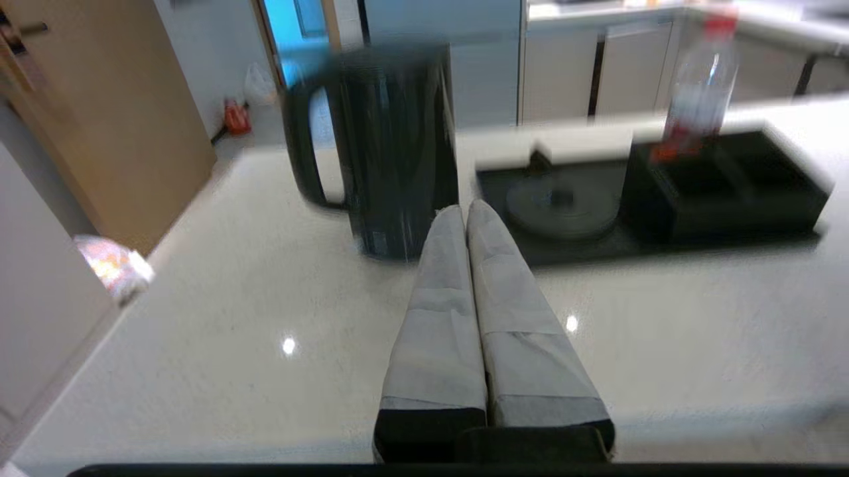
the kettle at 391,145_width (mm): 173
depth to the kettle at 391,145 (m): 0.430
